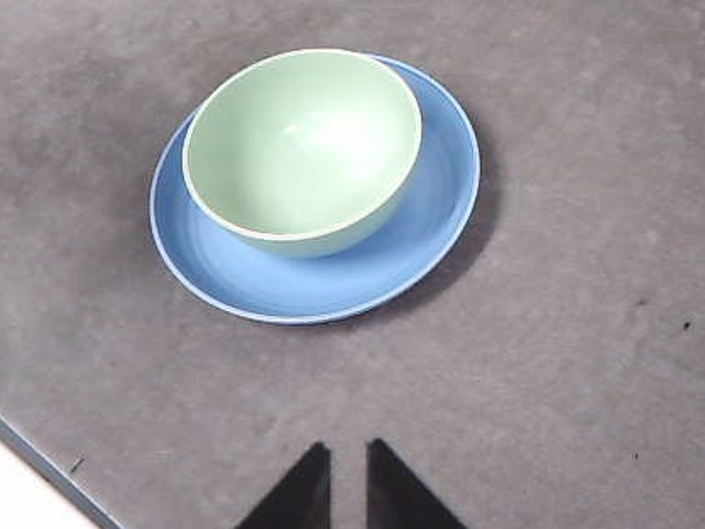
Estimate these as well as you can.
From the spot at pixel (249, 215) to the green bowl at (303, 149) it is 0.059 metres.
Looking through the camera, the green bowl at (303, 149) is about 0.475 metres away.
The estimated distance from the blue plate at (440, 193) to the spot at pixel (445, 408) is 0.130 metres.
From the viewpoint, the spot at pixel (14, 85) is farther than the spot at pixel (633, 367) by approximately 0.183 metres.
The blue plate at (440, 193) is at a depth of 0.449 metres.
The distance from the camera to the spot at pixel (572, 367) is 0.391 metres.
